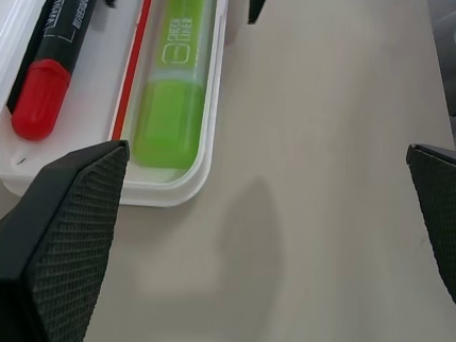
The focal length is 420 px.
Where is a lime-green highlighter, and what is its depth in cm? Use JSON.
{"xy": [171, 107], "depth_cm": 16.9}
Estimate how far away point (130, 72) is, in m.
0.184
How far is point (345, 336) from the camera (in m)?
0.145
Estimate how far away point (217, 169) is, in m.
0.175
